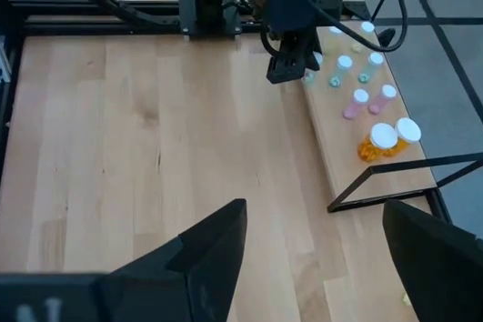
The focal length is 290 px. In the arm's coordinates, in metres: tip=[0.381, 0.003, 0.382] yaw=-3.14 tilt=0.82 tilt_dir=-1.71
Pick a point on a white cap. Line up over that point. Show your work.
White cap: pixel (408, 131)
Spot straight below the gripper: (254, 281)
Gap right in the picture: about 0.236 m
Gap up in the picture: about 0.224 m
Picture right, in the arm's axes = (cos(yaw), sin(yaw)) = (cos(-3.14), sin(-3.14)) = (-1.000, -0.002)
Picture up, in the arm's axes = (-sin(yaw), cos(yaw)) = (0.002, -1.000)
Move = gap right * picture right + gap up * picture up = 0.236 * (-1.000, -0.002) + 0.224 * (0.002, -1.000) = (-0.236, -0.224) m
Goal = tip + move = (0.381, 0.003) + (-0.236, -0.224) = (0.145, -0.221) m
Distance to move = sqrt((-0.236)^2 + (-0.224)^2) = 0.325 m
Already lined up (within 0.02 m)? 0.325 >= 0.02, so no
